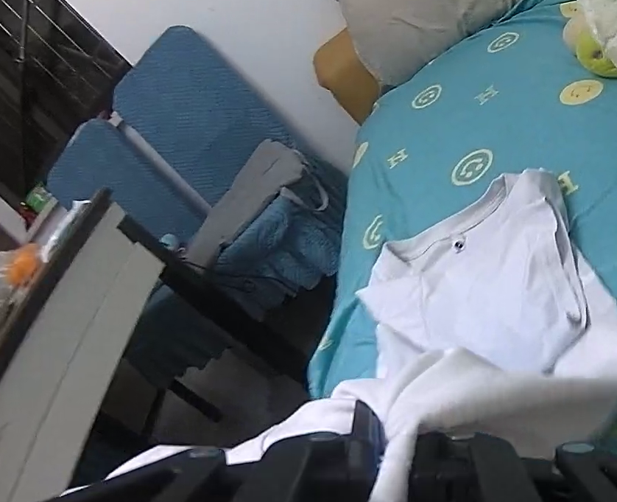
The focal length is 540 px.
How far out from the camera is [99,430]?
1.548 meters

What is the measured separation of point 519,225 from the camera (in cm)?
55.6

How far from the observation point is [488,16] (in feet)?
3.655

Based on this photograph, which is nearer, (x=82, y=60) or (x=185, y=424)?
(x=82, y=60)

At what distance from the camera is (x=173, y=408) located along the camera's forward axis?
2035 mm

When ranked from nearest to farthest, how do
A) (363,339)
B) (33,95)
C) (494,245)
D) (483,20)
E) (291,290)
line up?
(494,245)
(363,339)
(483,20)
(291,290)
(33,95)

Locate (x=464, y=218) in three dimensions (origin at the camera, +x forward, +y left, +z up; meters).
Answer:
(0.669, -0.195, 0.042)

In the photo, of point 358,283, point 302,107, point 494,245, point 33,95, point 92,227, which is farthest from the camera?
point 33,95

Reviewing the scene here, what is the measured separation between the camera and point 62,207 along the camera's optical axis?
5.904 feet

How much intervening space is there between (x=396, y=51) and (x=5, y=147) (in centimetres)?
158.7

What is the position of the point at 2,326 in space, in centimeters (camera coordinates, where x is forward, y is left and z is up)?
(72.2, 46.1, -10.5)

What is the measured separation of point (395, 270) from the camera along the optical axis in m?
0.706

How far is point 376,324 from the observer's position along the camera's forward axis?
69.9cm

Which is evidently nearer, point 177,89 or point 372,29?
point 372,29

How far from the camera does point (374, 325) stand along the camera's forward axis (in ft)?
2.309

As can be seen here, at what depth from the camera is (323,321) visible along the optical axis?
163.5 cm

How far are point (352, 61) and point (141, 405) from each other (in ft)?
5.091

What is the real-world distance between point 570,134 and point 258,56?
1.058 m

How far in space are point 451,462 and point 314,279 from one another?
4.268 feet

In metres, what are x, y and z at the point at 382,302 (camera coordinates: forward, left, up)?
(0.659, -0.089, -0.062)

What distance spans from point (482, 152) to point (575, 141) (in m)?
0.177

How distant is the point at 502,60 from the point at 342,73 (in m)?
0.489

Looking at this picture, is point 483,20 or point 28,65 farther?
point 28,65
